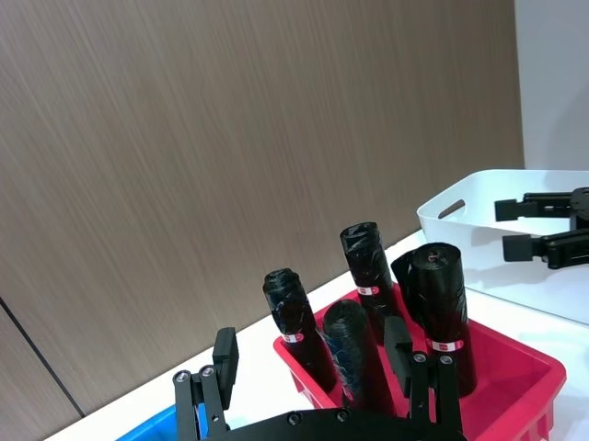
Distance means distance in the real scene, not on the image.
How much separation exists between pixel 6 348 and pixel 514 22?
1.060 metres

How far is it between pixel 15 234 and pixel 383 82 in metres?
0.601

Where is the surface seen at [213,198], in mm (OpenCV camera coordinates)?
(-124, -24, 550)

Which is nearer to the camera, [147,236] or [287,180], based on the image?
[147,236]

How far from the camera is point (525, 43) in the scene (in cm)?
75.9

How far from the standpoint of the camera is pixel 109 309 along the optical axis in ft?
1.681

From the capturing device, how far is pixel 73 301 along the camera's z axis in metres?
0.489

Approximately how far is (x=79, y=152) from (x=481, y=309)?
22.46 inches

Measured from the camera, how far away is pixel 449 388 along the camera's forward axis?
14.9cm

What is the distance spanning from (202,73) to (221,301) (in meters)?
0.350

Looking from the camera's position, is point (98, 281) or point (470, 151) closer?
point (98, 281)

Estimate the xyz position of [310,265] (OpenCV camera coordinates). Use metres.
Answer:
(0.026, 0.092, 0.650)

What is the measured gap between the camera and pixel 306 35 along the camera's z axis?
56.4cm

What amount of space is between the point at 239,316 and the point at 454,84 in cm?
60.4

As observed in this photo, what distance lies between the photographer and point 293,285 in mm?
390

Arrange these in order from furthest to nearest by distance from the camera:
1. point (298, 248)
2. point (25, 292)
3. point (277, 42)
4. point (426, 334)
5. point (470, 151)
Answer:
point (470, 151) > point (298, 248) > point (277, 42) > point (25, 292) > point (426, 334)

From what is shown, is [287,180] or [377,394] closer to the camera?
[377,394]

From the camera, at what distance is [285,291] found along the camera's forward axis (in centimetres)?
38.6

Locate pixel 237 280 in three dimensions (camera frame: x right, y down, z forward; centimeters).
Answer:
(-9.5, 10.8, 59.2)

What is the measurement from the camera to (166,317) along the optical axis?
55.0 centimetres

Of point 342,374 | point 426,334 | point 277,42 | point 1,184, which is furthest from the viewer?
point 277,42

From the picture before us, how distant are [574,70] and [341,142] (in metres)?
0.499

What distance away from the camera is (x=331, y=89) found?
602mm
